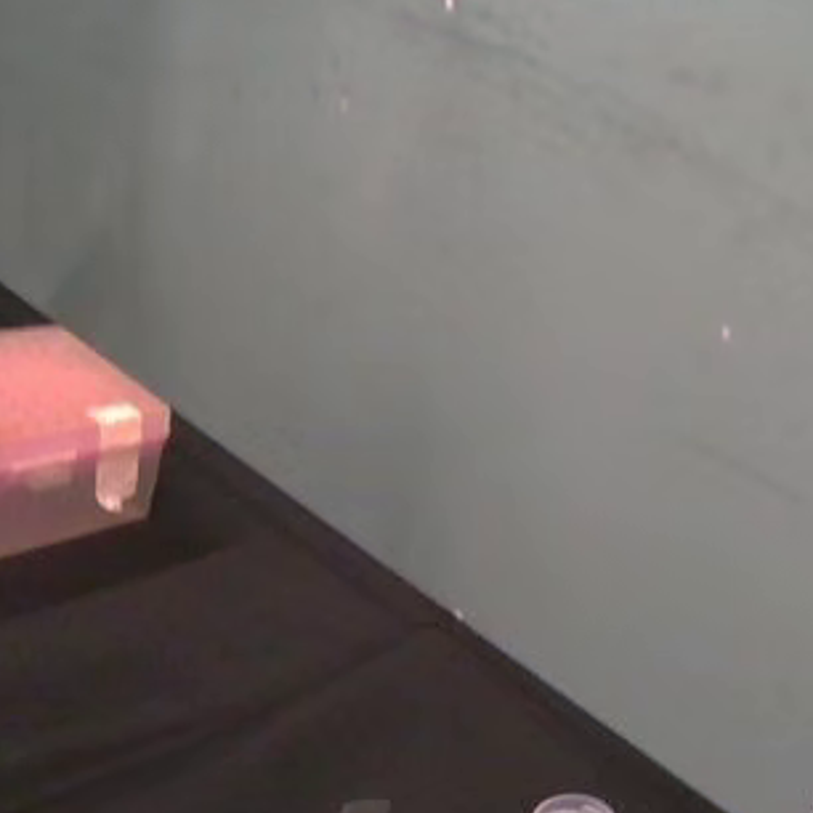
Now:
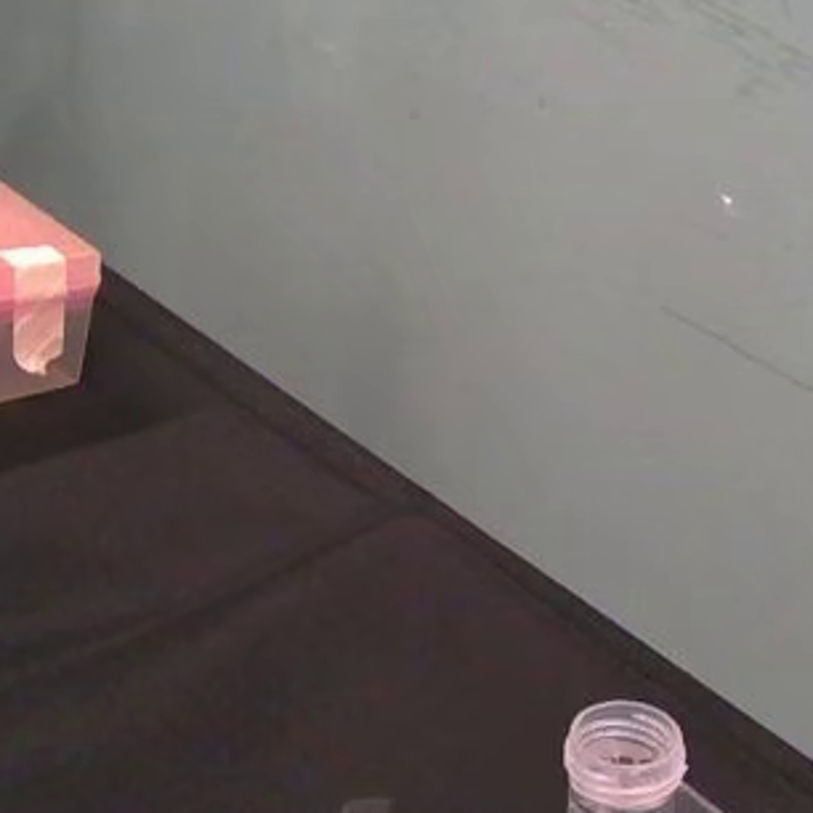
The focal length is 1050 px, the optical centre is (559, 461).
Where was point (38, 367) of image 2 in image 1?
[115, 505]
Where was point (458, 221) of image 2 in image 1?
[482, 349]
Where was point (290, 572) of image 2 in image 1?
[326, 682]
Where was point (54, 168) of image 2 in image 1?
[115, 297]
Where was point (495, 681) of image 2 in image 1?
[500, 779]
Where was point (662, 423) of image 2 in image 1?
[671, 535]
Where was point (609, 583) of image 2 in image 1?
[624, 684]
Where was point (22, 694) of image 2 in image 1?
[103, 788]
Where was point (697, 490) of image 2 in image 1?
[704, 597]
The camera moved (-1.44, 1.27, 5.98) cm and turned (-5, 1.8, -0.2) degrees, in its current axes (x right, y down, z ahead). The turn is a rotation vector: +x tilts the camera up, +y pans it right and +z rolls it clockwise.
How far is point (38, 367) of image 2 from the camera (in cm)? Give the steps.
Match in image 1: (115, 505)
Lens distortion: small
Corrected for the turn = (115, 505) rotated by (5, -1.8, 0.2) degrees = (75, 412)
Shift in y = 412 - 367 = 45 px
Pixels from centre = 412 - 461 = -49 px
Depth = (focal length * move down - pixels from centre * move ahead) / shift = (1050 * 1.27 - (-49) * 5.98) / 45 = (1333.5 - (-293.02)) / 45 = 1626.52 / 45 = 36.1 cm
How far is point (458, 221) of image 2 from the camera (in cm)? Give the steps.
Match in image 1: (482, 349)
Lens distortion: small
Corrected for the turn = (482, 349) rotated by (5, -1.8, 0.2) degrees = (448, 254)
Shift in y = 254 - 221 = 33 px
Pixels from centre = 254 - 461 = -207 px
Depth = (focal length * move down - pixels from centre * move ahead) / shift = (1050 * 1.27 - (-207) * 5.98) / 33 = (1333.5 - (-1237.86)) / 33 = 2571.36 / 33 = 77.9 cm
